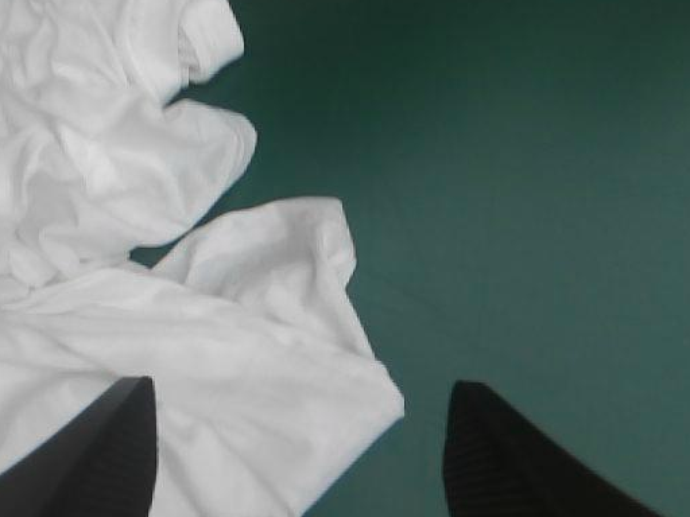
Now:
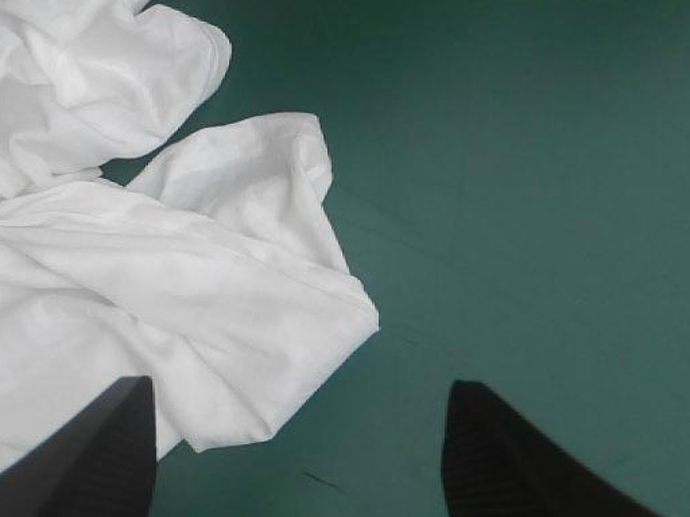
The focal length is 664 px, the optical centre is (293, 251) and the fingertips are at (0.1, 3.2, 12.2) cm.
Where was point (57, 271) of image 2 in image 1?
[83, 355]
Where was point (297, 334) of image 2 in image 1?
[320, 420]
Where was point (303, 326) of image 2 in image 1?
[326, 412]
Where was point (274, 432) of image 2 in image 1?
out of view
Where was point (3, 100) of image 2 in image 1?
[34, 195]
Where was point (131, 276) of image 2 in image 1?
[155, 360]
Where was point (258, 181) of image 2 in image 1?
[281, 265]
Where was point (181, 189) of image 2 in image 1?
[205, 273]
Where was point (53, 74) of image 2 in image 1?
[83, 167]
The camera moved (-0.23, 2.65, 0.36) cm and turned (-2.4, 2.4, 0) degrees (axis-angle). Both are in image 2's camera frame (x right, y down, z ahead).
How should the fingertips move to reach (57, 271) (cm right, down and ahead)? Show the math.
In image 1: (83, 355)
Lens distortion: small
Corrected for the turn = (83, 355) rotated by (2.4, -2.4, 0) degrees = (53, 328)
Shift in y = 328 - 271 = 57 px
Pixels from centre = 328 - 251 = 77 px
Depth = (focal length × move down - pixels from centre × move ahead) / shift = (664 × 2.65 - 77 × 0.36) / 57 = (1759.6 - 27.72) / 57 = 1731.88 / 57 = 30.4 cm
Right of the camera = (x - centre x) × depth / focal length = (57 - 293) × 30.4 / 664 = -10.8 cm
Down from the camera = (y - centre y) × depth / focal length = (271 - 251) × 30.4 / 664 = 0.9 cm
From the fingertips = (right, down, depth) - fingertips = (-10.8, 0.9, 30.4) - (0.1, 3.2, 12.2) = (-10.9, -2.3, 18.2) cm
Between the fingers? no
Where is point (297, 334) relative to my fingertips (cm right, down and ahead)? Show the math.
In image 1: (320, 420)
Lens distortion: small
Corrected for the turn = (320, 420) rotated by (2.4, -2.4, 0) degrees = (292, 391)
Shift in y = 391 - 334 = 57 px
Pixels from centre = 391 - 251 = 140 px
Depth = (focal length × move down - pixels from centre × move ahead) / shift = (664 × 2.65 - 140 × 0.36) / 57 = (1759.6 - 50.4) / 57 = 1709.2 / 57 = 30.0 cm
Right of the camera = (x - centre x) × depth / focal length = (297 - 293) × 30.0 / 664 = 0.2 cm
Down from the camera = (y - centre y) × depth / focal length = (334 - 251) × 30.0 / 664 = 3.8 cm
From the fingertips = (right, down, depth) - fingertips = (0.2, 3.8, 30.0) - (0.1, 3.2, 12.2) = (0.1, 0.6, 17.8) cm
Between the fingers? no
